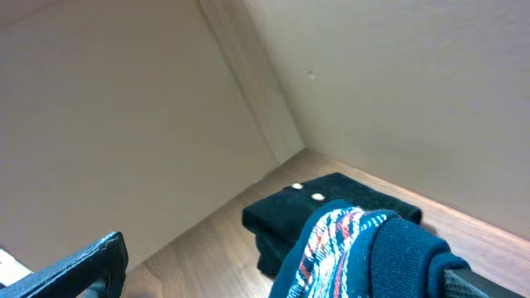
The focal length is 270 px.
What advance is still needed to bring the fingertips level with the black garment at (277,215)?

0.346 m

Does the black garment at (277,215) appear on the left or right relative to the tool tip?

right

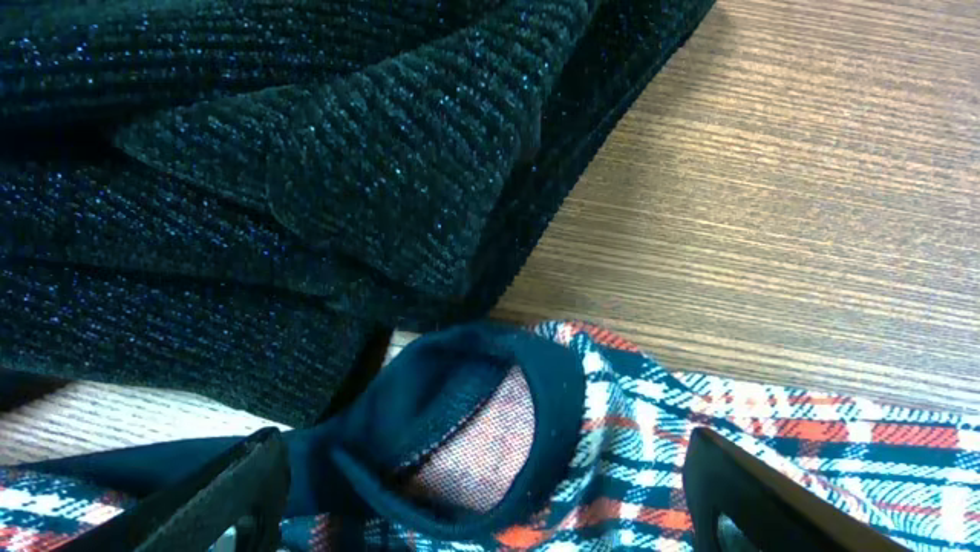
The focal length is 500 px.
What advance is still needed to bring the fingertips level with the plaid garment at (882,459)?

0.026 m

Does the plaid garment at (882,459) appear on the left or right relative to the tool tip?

right

